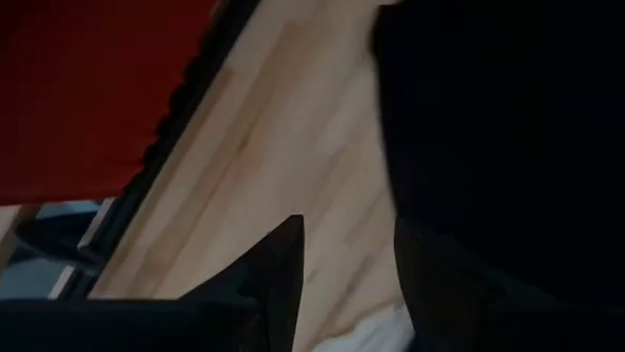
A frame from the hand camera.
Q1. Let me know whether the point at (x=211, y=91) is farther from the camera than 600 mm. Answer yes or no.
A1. no

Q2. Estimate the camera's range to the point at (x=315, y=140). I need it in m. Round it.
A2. 0.37 m

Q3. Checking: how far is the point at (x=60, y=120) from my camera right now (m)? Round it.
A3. 0.25 m

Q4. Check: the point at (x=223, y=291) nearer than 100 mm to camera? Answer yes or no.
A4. yes

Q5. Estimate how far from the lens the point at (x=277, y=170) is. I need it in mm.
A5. 373 mm

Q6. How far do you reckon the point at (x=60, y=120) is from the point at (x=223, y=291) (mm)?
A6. 254 mm

